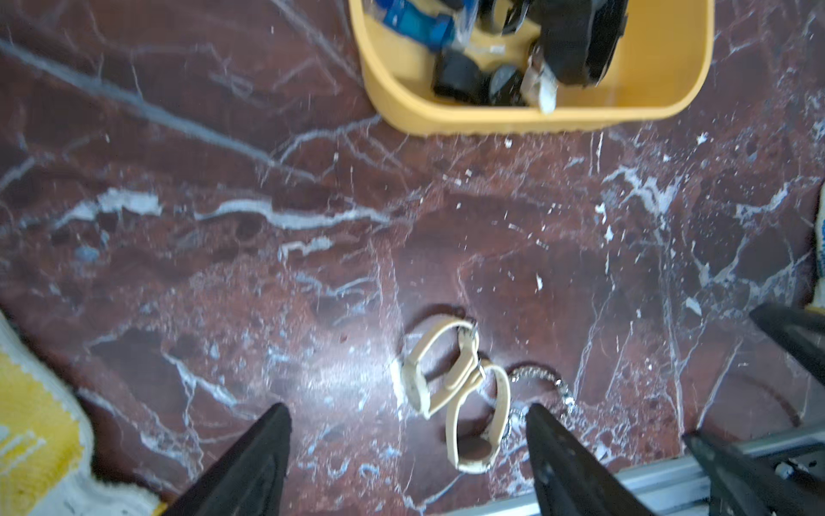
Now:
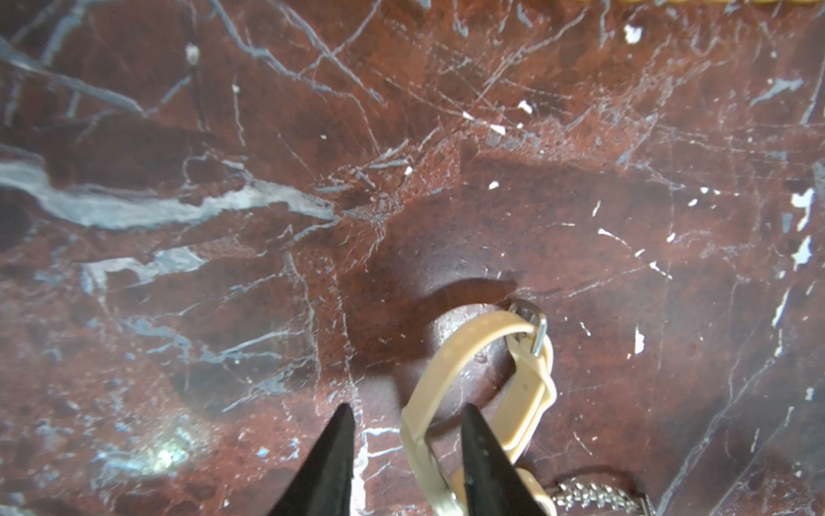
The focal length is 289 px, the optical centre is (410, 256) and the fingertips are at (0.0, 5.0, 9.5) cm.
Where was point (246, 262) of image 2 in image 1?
[350, 243]
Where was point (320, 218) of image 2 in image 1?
[384, 222]
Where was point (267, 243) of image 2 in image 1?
[360, 234]
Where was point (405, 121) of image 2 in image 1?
[419, 180]
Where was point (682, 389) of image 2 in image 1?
[568, 310]
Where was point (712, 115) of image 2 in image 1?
[548, 173]
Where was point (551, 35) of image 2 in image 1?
[475, 145]
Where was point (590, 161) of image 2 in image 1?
[499, 194]
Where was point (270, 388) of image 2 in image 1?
[357, 310]
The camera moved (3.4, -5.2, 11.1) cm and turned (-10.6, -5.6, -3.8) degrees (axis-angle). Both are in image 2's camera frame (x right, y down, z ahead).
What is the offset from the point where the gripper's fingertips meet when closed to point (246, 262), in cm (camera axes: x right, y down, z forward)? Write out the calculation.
In image 1: (350, 243)
Lens distortion: small
Corrected for the turn = (350, 243) rotated by (10.6, 5.6, 3.8) degrees = (381, 186)
Disparity in x = 381 - 246 = 135 px
Pixels from centre = 381 - 410 = -29 px
Depth = (focal length × move right - pixels from centre × move ahead) / disparity = (289 × 3.4 - (-29) × 11.1) / 135 = (982.6 - (-321.9)) / 135 = 1304.5 / 135 = 9.7 cm
Right of the camera = (x - centre x) × depth / focal length = (246 - 410) × 9.7 / 289 = -5.5 cm
Down from the camera = (y - centre y) × depth / focal length = (262 - 256) × 9.7 / 289 = 0.2 cm
Offset = (right, down, depth) - fingertips = (-5.5, 0.2, 9.7) - (0.0, 5.0, 9.5) = (-5.5, -4.8, 0.2) cm
Between the fingers? no
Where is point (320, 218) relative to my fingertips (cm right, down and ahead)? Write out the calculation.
In image 1: (384, 222)
Lens distortion: small
Corrected for the turn = (384, 222) rotated by (10.6, 5.6, 3.8) degrees = (416, 165)
Disparity in x = 416 - 320 = 96 px
Pixels from centre = 416 - 410 = 6 px
Depth = (focal length × move right - pixels from centre × move ahead) / disparity = (289 × 3.4 - 6 × 11.1) / 96 = (982.6 - 66.6) / 96 = 916 / 96 = 9.5 cm
Right of the camera = (x - centre x) × depth / focal length = (320 - 410) × 9.5 / 289 = -3.0 cm
Down from the camera = (y - centre y) × depth / focal length = (218 - 256) × 9.5 / 289 = -1.2 cm
Offset = (right, down, depth) - fingertips = (-3.0, -1.2, 9.5) - (0.0, 5.0, 9.5) = (-3.0, -6.2, 0.0) cm
Between the fingers? no
